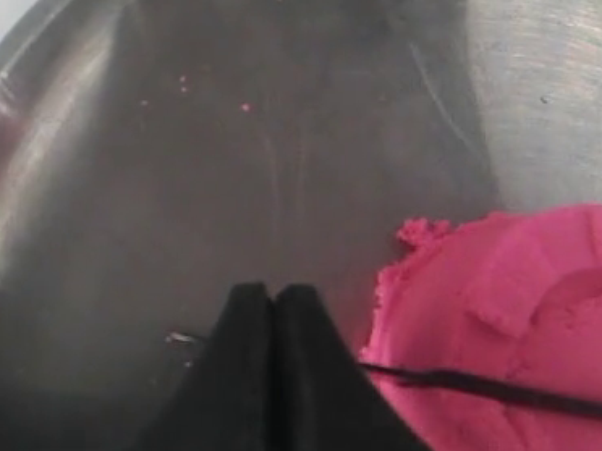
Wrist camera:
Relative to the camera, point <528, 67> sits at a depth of 0.18 m.
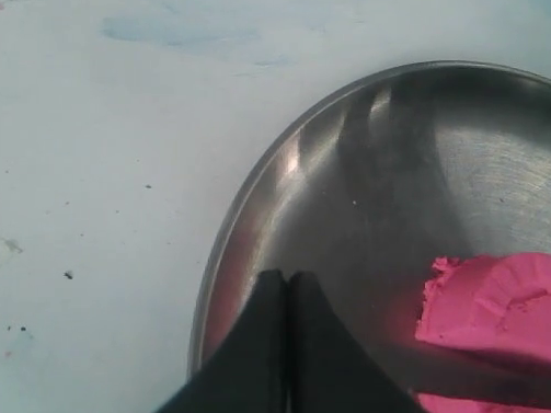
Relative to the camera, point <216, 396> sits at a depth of 0.07 m.
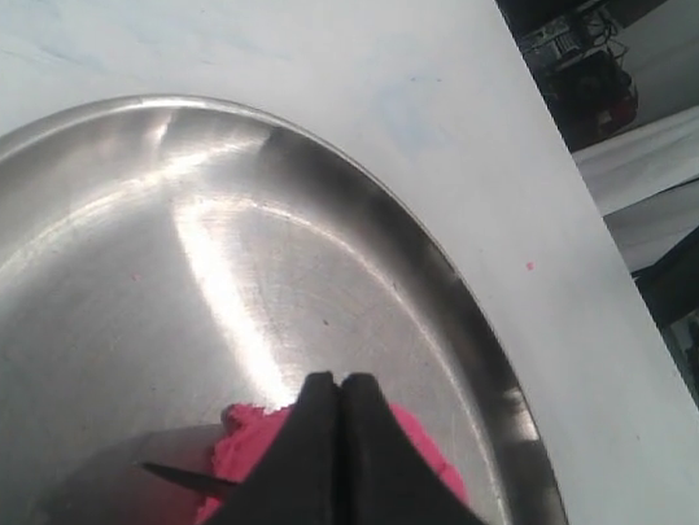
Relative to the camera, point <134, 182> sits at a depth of 0.16 m.
